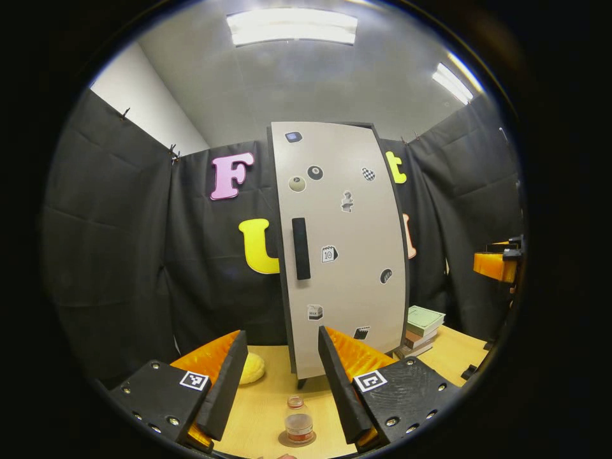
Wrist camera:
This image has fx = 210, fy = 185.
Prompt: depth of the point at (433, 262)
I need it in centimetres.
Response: I'd say 93.5 cm.

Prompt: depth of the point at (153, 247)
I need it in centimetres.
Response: I'd say 92.2 cm.

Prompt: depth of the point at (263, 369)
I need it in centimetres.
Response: I'd say 59.9 cm.

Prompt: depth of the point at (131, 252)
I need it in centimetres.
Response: I'd say 74.8 cm.

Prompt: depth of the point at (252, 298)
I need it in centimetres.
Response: I'd say 94.5 cm.

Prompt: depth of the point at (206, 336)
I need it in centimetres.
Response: I'd say 90.7 cm.

